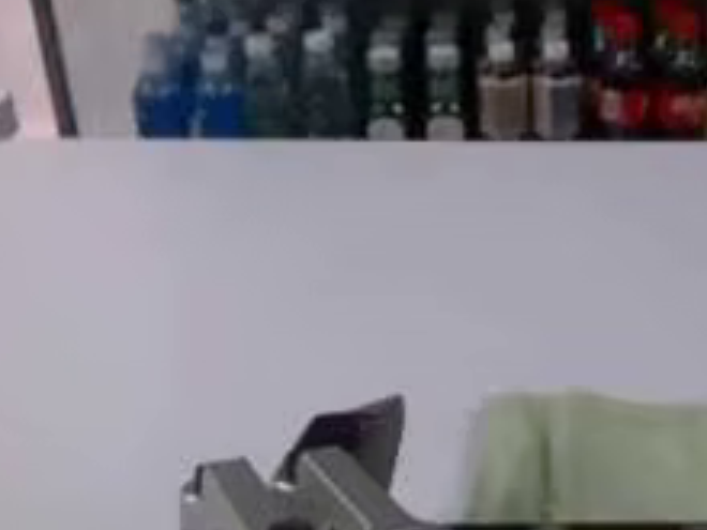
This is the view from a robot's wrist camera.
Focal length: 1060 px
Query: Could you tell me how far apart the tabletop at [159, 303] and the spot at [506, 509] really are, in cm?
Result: 16.4cm.
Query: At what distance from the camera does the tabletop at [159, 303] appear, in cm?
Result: 39.5cm.
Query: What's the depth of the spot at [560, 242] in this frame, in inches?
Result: 15.9in.
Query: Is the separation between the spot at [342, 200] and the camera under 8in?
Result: No.
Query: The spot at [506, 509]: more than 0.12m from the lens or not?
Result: Yes.
